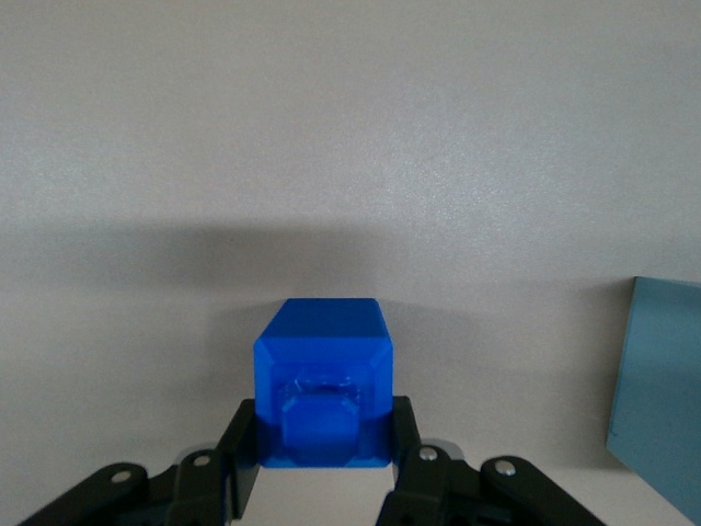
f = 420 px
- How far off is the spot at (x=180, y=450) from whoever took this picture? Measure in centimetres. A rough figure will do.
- 21 centimetres
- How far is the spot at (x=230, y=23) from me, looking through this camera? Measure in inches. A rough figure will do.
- 7 inches
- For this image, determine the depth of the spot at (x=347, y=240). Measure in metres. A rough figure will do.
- 0.20 metres
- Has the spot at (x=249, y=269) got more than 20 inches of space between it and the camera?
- Nope
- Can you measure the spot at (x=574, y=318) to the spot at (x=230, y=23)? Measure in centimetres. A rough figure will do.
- 21 centimetres
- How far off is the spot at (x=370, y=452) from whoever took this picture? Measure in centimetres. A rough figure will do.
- 14 centimetres
